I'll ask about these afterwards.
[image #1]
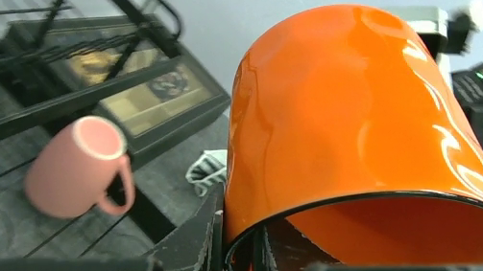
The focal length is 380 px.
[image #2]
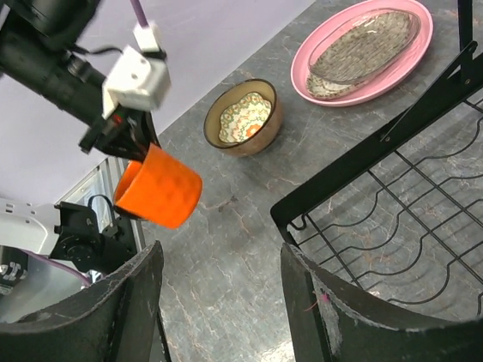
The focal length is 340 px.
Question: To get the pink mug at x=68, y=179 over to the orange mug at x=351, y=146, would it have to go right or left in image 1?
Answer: Right.

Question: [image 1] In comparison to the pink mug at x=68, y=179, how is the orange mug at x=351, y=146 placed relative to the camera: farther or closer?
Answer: Closer.

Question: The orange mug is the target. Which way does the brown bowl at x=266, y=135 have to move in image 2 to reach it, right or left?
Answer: Left.

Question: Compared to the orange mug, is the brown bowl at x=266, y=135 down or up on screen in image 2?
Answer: Up.

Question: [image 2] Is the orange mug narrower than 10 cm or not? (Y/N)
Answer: Y.

